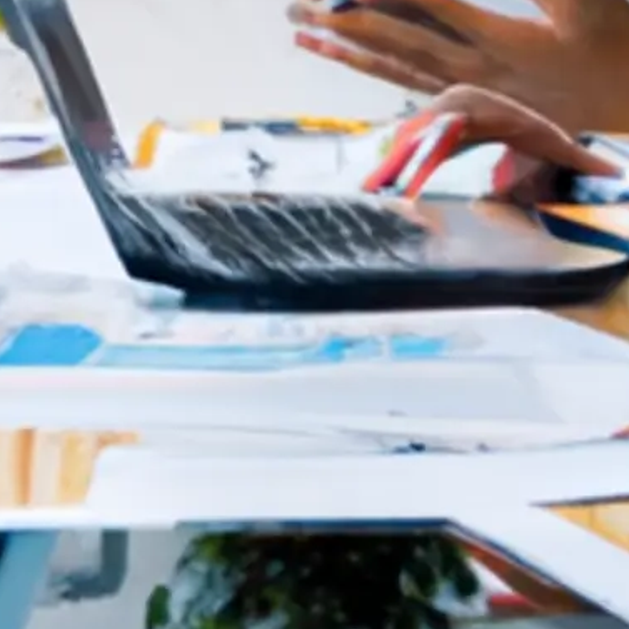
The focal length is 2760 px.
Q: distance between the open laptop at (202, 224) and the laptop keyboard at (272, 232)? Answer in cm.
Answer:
Approximately 3.5 cm
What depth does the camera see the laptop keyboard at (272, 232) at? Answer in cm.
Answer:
Approximately 106.0 cm
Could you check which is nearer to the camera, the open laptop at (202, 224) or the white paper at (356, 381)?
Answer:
The white paper
